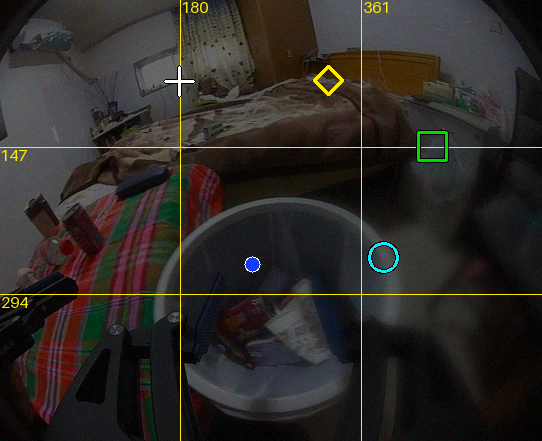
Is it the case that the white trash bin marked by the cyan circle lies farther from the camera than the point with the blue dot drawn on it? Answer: no
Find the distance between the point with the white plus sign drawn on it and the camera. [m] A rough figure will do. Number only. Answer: 2.02
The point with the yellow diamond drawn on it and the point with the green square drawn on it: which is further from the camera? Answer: point with the yellow diamond drawn on it
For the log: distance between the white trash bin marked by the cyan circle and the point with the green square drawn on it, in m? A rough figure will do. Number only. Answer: 0.72
